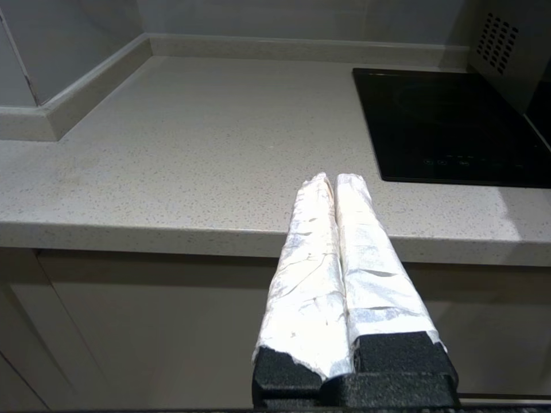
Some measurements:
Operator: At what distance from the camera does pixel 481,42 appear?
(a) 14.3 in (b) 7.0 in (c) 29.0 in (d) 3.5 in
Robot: c
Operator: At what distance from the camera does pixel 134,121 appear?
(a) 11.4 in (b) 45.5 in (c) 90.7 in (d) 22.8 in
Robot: d
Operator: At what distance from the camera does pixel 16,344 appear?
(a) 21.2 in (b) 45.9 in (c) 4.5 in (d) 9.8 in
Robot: a
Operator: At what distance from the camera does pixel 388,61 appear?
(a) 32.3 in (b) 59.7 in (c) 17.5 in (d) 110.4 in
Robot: a
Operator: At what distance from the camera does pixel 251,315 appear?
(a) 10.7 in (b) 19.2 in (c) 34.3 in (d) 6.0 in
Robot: b
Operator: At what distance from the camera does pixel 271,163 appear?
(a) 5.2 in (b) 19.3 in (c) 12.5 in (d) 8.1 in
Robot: b
